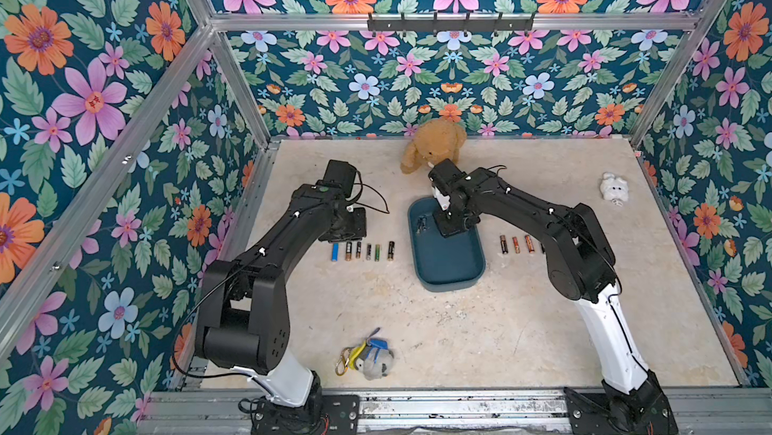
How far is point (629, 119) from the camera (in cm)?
121.9
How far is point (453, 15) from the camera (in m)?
0.957
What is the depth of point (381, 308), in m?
0.897
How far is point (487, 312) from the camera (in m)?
0.887
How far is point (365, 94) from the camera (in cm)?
114.5
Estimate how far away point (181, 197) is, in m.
0.895
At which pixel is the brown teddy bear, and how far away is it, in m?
(432, 138), 0.982 m
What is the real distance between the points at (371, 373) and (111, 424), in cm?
45.9
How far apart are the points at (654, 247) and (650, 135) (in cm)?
38.8
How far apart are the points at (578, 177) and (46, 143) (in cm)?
115.6
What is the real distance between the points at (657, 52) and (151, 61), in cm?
120.5
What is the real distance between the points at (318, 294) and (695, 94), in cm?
106.9
